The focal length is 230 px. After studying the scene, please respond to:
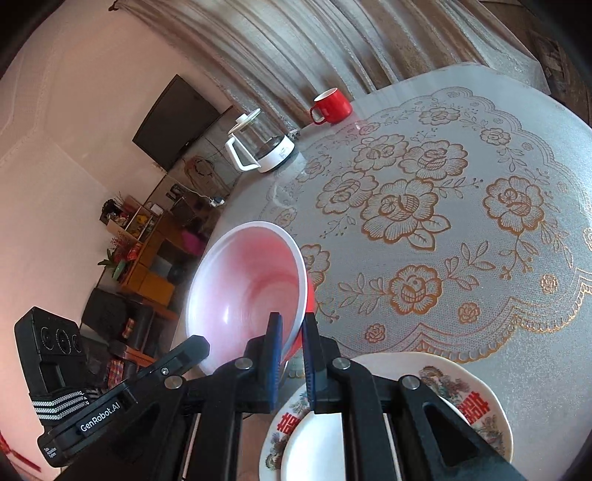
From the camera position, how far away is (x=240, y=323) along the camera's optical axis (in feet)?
0.631

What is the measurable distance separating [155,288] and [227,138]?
1886 millimetres

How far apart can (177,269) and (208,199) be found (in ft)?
4.027

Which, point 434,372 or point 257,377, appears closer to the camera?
point 257,377

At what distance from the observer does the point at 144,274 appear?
2.295 meters

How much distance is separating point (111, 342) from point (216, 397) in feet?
8.967

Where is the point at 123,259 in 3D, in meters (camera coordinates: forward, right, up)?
(2.251, -2.052, -0.014)

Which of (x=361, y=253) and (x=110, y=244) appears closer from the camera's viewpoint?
(x=361, y=253)

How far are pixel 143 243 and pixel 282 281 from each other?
300.0 cm

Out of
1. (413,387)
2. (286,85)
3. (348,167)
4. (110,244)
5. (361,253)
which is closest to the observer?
(413,387)

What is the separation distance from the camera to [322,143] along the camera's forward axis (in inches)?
20.77

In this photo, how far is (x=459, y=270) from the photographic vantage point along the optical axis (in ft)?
0.577

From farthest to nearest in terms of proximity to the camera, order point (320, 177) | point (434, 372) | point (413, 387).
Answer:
point (320, 177), point (434, 372), point (413, 387)

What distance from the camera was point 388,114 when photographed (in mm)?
419

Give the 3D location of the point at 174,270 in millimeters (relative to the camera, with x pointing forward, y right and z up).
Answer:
(2955, -1669, -169)

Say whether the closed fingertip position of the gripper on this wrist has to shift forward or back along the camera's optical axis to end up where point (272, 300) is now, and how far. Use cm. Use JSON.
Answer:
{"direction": "forward", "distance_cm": 5.7}

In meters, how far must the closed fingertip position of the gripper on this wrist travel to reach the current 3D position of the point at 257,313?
0.070

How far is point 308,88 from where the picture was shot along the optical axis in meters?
1.372

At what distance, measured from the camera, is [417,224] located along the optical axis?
0.236m

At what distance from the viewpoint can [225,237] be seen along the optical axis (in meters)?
0.179

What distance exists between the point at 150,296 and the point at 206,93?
2.230 meters

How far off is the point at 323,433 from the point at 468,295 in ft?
0.590

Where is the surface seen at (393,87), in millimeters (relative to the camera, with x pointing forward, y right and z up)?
(495, 312, 522)

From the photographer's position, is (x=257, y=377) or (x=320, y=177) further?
(x=320, y=177)

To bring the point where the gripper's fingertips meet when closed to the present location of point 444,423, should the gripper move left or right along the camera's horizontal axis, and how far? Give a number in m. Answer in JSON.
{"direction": "right", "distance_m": 0.048}

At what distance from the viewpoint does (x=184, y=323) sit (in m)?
0.453

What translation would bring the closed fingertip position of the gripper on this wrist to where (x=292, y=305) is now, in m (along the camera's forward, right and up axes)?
(0.043, 0.000, 0.001)
